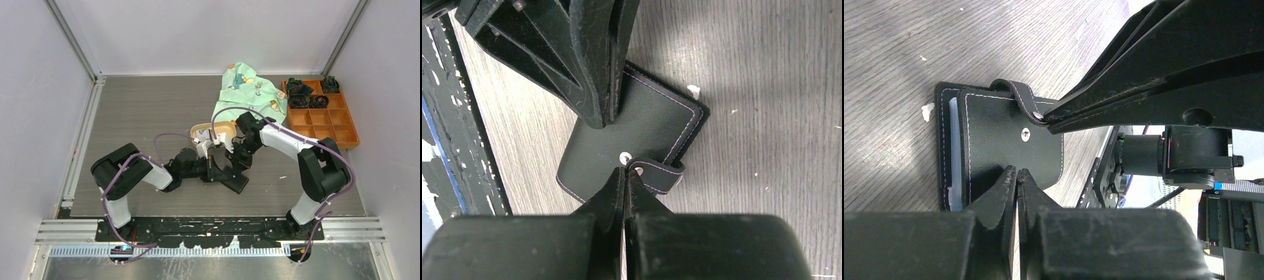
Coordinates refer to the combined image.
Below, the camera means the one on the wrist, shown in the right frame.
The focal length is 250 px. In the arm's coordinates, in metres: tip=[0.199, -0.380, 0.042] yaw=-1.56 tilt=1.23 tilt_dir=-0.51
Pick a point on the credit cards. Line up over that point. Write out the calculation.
Credit cards: at (954, 153)
Spot straight below the gripper: (982, 171)
Gap right in the image ≈ -0.035 m
Gap up in the image ≈ 0.010 m
Image right, in the arm's axes = (cos(yaw), sin(yaw)) = (cos(-1.56), sin(-1.56)) = (0.011, -1.000)
Image up, in the arm's axes = (-sin(yaw), cos(yaw)) = (1.000, 0.011)
Move = gap right × image right + gap up × image up = -0.035 × (0.011, -1.000) + 0.010 × (1.000, 0.011) = (0.010, 0.035) m
Target = tip + move = (0.199, -0.380) + (0.010, 0.035) = (0.209, -0.345) m
Length of the move = √(0.010² + 0.035²) = 0.036 m
Lined up before the move (within 0.02 m)? 0.036 ≥ 0.02, so no
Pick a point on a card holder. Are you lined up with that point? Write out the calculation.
Card holder: at (1003, 140)
Spot straight below the gripper: (982, 171)
Gap right in the image ≈ -0.009 m, ignoring height (the point only appears right of the landing spot because of the viewpoint)
Gap up in the image ≈ 0.019 m
Image right, in the arm's axes = (cos(yaw), sin(yaw)) = (cos(-1.56), sin(-1.56)) = (0.011, -1.000)
Image up, in the arm's axes = (-sin(yaw), cos(yaw)) = (1.000, 0.011)
Move = gap right × image right + gap up × image up = -0.009 × (0.011, -1.000) + 0.019 × (1.000, 0.011) = (0.019, 0.009) m
Target = tip + move = (0.199, -0.380) + (0.019, 0.009) = (0.218, -0.371) m
Length of the move = √(0.019² + 0.009²) = 0.021 m
Lined up (within 0.02 m)? 0.021 ≥ 0.02, so no
